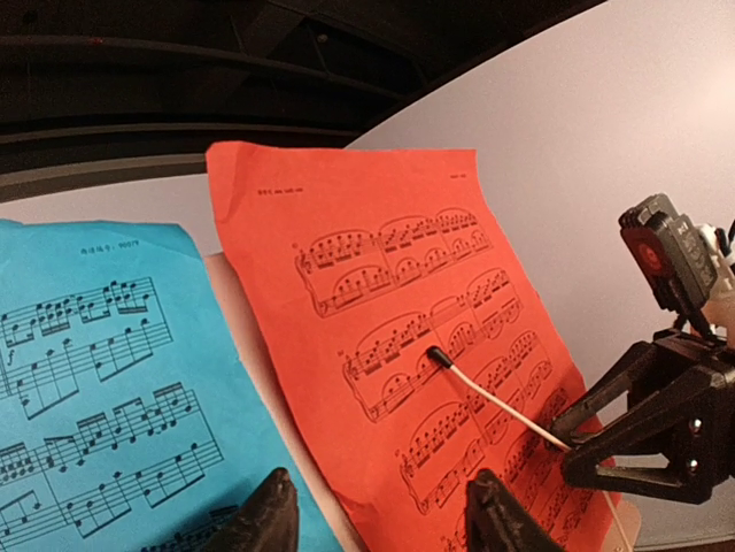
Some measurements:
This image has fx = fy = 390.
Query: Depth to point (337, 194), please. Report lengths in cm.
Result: 16.9
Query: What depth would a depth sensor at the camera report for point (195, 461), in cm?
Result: 9.8
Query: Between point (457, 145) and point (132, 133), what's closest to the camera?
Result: point (457, 145)
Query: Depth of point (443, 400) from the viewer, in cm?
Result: 17.2
